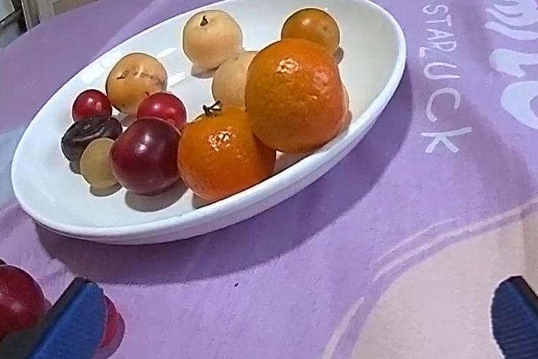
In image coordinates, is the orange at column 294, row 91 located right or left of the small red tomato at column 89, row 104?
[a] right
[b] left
a
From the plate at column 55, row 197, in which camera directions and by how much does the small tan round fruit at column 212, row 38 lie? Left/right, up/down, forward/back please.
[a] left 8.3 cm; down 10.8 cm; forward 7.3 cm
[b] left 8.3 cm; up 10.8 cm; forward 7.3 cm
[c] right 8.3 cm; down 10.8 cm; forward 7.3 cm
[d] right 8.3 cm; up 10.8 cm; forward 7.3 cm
d
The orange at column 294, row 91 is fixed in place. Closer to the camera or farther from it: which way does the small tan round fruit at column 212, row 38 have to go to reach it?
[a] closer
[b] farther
a
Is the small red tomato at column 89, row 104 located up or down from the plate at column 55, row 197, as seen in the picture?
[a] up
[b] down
a
